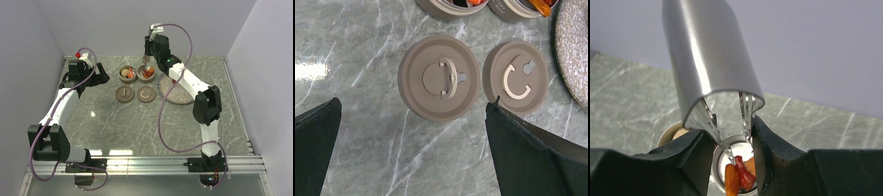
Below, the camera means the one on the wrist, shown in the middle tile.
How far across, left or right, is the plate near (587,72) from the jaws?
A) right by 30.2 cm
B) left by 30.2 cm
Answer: A
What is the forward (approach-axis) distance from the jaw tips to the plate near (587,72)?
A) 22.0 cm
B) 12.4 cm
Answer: A
